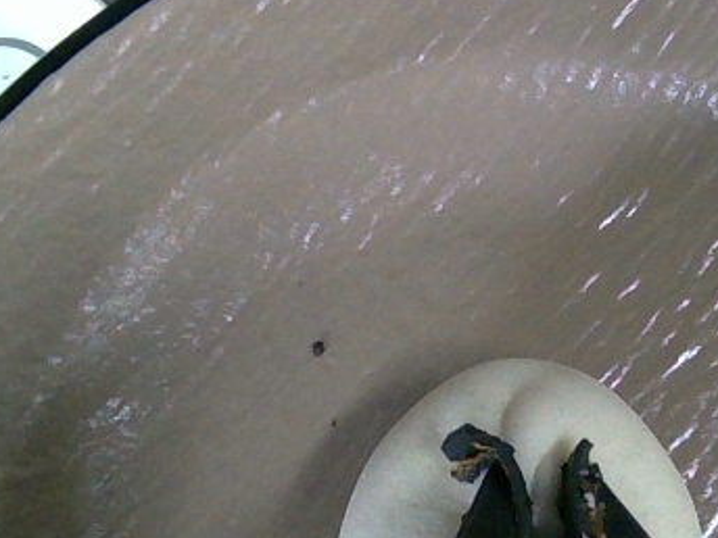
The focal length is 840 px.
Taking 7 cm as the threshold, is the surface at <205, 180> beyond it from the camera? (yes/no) Yes.
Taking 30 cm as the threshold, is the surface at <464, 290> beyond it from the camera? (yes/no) No.
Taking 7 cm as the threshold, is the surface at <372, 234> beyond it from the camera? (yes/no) Yes.
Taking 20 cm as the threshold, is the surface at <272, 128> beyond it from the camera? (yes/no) No.
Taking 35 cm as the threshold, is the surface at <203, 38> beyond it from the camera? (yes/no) No.
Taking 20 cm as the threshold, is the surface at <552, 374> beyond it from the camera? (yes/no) No.
